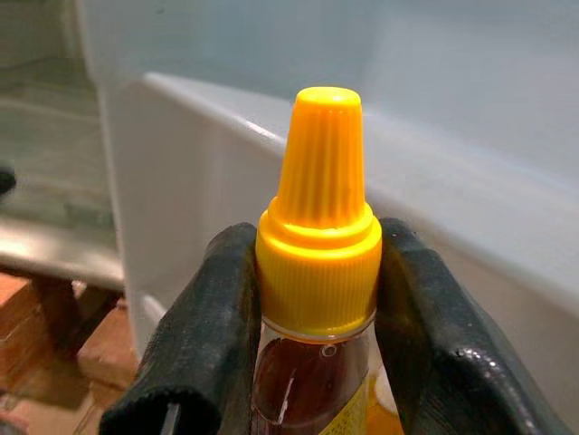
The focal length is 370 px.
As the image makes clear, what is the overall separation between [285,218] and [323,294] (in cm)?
1.7

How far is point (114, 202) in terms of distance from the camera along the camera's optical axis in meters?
0.313

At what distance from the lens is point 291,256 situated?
0.071 meters

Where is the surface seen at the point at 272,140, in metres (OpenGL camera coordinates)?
(-0.007, 0.036, -0.184)

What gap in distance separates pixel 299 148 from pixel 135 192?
26.9 cm

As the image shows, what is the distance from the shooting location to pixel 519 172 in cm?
16.6

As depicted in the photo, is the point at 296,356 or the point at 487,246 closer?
the point at 296,356

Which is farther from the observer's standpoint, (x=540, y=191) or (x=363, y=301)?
(x=540, y=191)

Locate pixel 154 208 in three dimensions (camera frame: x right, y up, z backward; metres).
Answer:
(-0.113, 0.003, -0.310)

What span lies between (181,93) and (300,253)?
7.27 inches

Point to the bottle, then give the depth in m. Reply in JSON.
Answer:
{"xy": [312, 362], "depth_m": 0.082}

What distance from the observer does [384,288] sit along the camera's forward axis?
82 millimetres

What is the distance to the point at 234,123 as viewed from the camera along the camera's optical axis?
7.74 inches

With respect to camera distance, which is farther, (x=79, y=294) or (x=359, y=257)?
(x=79, y=294)

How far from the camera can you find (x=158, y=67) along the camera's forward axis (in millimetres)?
241

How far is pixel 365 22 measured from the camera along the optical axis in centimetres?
19.2

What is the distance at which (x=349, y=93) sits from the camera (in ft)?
0.220

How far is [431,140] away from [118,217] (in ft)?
0.862
